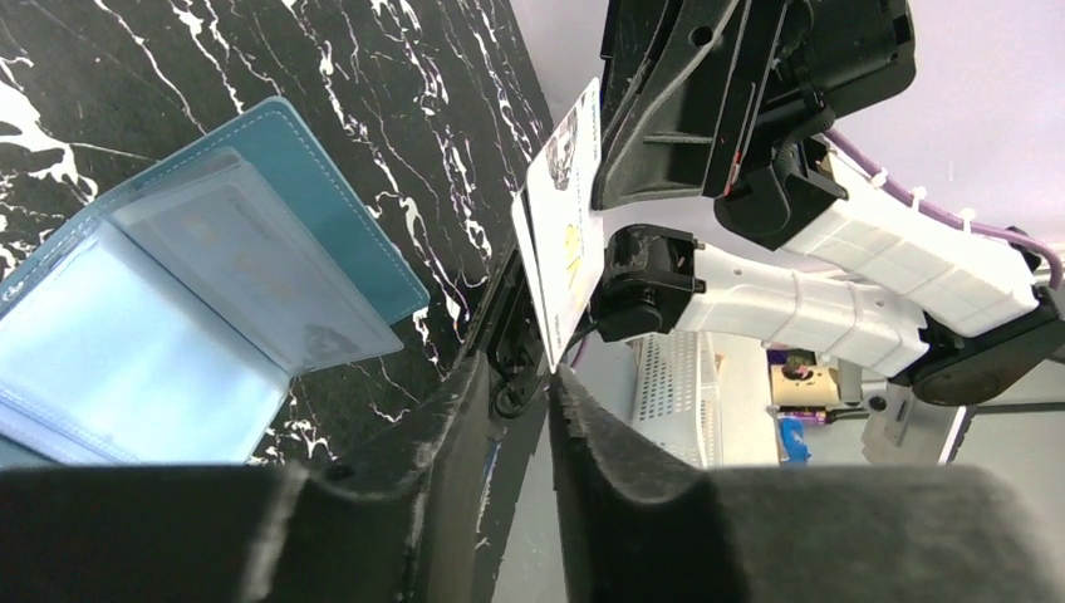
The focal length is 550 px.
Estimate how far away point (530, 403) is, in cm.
49.0
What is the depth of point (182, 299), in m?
0.21
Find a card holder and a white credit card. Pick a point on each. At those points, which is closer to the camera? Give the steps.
Card holder: pixel (224, 282), depth ≈ 20.8 cm
White credit card: pixel (560, 248), depth ≈ 17.3 cm
Depths: 17.3 < 20.8
Closer: white credit card
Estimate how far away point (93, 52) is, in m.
0.19
